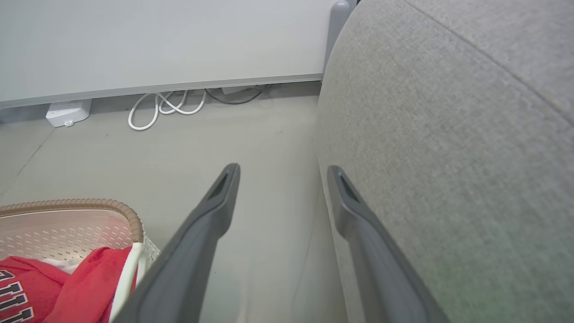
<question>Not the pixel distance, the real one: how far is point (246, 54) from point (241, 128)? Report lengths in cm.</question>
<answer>Just about 16.9cm.</answer>
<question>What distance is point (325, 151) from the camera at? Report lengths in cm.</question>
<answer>Approximately 27.4cm.</answer>
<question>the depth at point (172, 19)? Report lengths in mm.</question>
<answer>That's 425mm.</answer>
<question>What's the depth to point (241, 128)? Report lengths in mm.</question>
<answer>548mm.</answer>
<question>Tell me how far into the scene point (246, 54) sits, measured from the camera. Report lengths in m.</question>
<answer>Point (246, 54) sits about 0.500m away.</answer>
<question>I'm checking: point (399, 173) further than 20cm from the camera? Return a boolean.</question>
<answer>False</answer>
